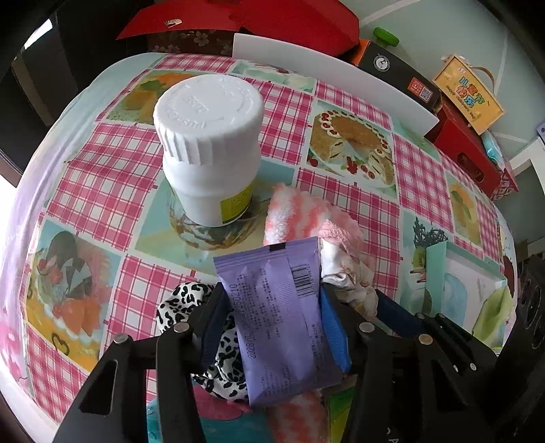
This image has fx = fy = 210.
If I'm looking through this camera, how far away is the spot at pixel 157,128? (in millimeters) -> About 67 millimeters
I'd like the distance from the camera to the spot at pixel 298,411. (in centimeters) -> About 10 centimeters
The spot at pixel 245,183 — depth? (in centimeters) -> About 11 centimeters
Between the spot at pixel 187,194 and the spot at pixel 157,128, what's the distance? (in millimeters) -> About 41 millimeters
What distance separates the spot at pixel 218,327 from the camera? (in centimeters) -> About 9 centimeters
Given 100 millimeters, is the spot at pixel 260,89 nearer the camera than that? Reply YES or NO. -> NO
